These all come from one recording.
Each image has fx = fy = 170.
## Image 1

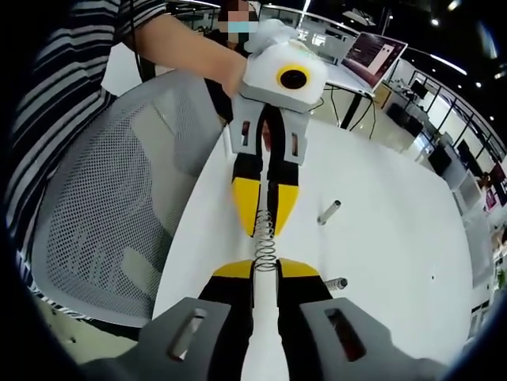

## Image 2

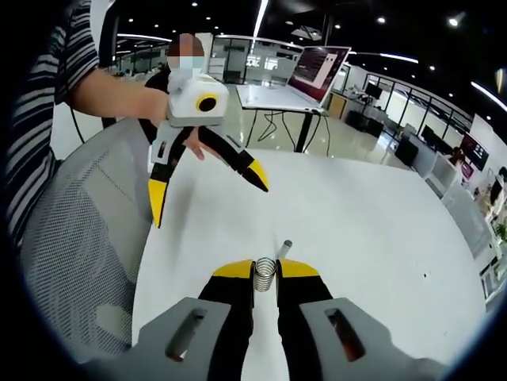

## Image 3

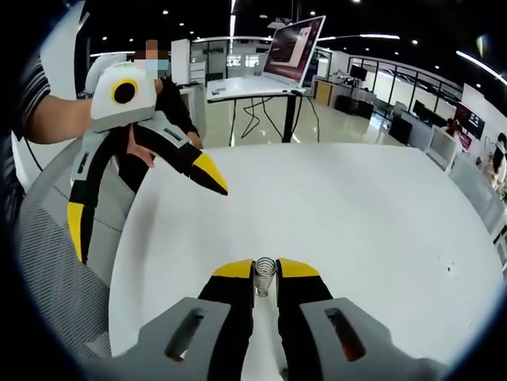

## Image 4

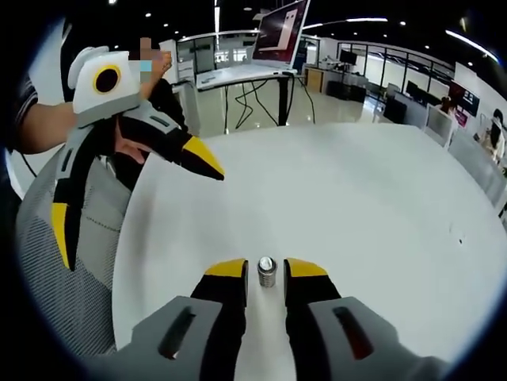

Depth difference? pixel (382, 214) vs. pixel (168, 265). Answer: Relative to the camera, pixel (382, 214) is deeper than pixel (168, 265) by 44 mm.
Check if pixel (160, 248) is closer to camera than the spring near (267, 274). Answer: no
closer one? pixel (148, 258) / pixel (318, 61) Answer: Depth-wise, of pixel (148, 258) and pixel (318, 61), the nearer is pixel (148, 258).
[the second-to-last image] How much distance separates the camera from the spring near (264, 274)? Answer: Seen from the camera, the spring near (264, 274) lies at a depth of 113 mm.
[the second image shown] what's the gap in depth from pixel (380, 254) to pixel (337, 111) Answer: From the camera, pixel (337, 111) is more distant than pixel (380, 254) by 3833 mm.
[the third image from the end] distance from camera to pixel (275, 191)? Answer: Relative to the camera, pixel (275, 191) sits at a depth of 379 mm.
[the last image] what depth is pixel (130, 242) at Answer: Measured from the camera, pixel (130, 242) is 189 mm away.
